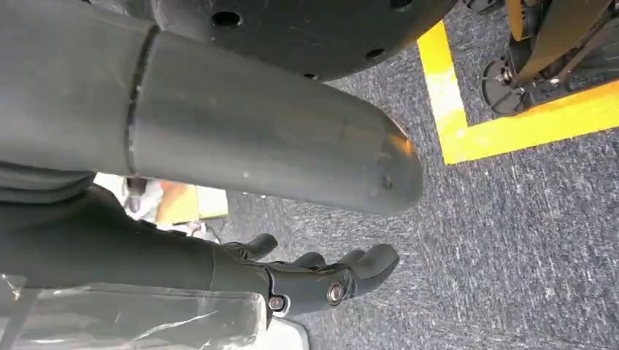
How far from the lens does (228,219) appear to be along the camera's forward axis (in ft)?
2.726

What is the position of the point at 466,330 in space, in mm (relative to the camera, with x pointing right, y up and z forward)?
(193, -189, 385)

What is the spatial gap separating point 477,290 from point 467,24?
1.016ft

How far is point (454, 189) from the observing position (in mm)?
386

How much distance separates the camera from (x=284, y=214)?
0.713 metres

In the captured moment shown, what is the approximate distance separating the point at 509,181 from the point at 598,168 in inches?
2.85

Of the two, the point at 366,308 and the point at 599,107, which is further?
the point at 366,308

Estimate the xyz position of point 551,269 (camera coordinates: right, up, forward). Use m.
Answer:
(0.239, -0.091, 0.309)

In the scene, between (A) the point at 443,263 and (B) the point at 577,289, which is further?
(A) the point at 443,263

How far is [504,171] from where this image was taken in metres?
0.338

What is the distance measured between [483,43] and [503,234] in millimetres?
211

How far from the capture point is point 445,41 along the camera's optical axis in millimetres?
380

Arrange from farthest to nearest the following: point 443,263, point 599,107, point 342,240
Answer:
point 342,240, point 443,263, point 599,107

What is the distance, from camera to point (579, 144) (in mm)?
286

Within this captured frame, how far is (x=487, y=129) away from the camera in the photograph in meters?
0.350

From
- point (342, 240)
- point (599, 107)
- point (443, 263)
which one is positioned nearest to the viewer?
point (599, 107)

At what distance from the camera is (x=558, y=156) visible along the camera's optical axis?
0.299m

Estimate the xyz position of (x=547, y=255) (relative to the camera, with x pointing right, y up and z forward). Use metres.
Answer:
(0.236, -0.078, 0.311)

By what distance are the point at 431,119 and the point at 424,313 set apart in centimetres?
26.5

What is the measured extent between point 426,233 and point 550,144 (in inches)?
7.01

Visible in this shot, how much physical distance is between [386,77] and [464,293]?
30.7 centimetres

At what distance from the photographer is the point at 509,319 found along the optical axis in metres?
0.344

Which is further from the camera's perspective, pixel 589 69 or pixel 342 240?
pixel 342 240
